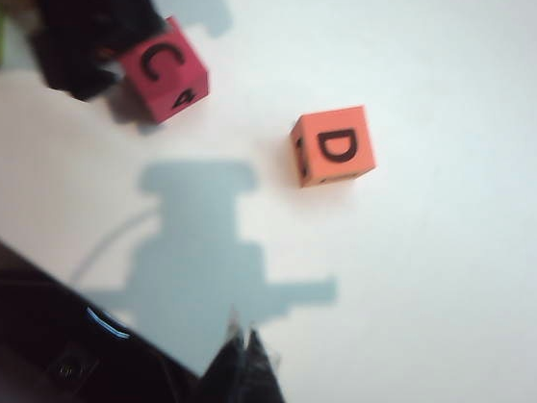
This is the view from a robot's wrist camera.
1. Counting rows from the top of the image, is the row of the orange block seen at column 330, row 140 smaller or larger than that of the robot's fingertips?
smaller
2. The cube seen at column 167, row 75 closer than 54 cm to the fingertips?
yes
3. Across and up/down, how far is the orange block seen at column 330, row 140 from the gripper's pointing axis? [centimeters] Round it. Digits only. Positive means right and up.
(4, -7)
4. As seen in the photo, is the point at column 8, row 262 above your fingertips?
yes
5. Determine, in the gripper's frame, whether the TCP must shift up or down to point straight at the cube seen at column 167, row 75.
down
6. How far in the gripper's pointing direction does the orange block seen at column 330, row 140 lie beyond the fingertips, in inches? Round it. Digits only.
9
